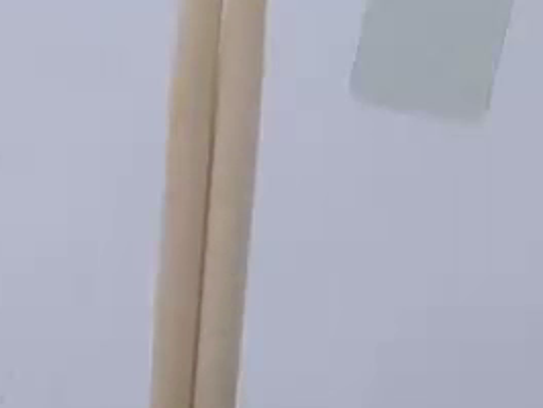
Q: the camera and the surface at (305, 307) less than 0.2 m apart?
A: No
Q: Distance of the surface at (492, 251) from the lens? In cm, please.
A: 38.3 cm
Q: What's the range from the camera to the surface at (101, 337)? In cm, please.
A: 40.8 cm
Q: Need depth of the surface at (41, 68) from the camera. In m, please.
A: 0.402 m
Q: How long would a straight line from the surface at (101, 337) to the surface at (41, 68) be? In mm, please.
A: 121 mm
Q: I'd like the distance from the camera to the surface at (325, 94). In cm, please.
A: 38.7 cm
